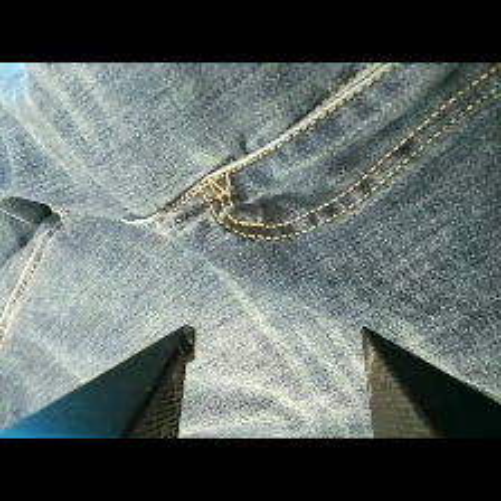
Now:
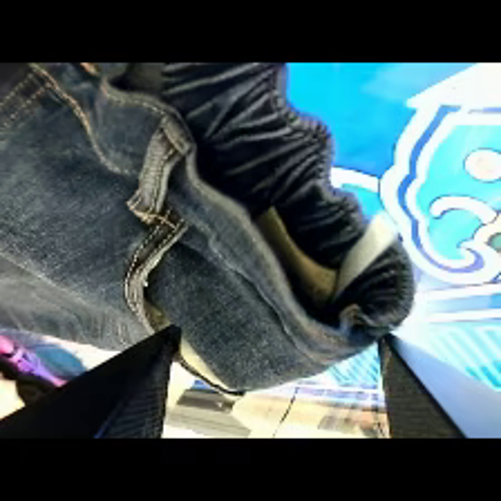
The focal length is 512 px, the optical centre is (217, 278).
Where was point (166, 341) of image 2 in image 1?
on the gripper
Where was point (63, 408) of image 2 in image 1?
on the gripper
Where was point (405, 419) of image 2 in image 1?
on the gripper
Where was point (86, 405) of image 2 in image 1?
on the gripper
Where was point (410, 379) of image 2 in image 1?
on the gripper
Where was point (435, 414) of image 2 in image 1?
on the gripper
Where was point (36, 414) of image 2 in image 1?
on the gripper
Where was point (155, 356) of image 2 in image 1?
on the gripper
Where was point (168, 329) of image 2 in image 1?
on the gripper
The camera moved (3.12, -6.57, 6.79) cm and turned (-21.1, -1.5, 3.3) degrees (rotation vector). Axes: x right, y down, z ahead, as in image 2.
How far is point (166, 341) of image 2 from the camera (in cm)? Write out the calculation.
In image 1: it moves with the camera, so can't triangulate
Depth by eye ≈ 15.2 cm
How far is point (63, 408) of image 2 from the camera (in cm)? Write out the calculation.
In image 1: it moves with the camera, so can't triangulate
Depth by eye ≈ 11.0 cm
